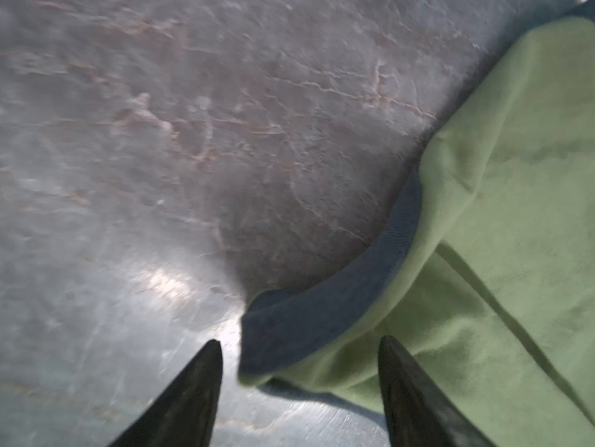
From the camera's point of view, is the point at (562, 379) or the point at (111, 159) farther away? point at (562, 379)
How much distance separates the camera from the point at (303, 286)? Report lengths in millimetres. 133
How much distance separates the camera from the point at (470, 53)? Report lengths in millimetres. 132
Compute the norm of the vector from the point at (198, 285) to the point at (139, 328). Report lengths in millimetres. 32
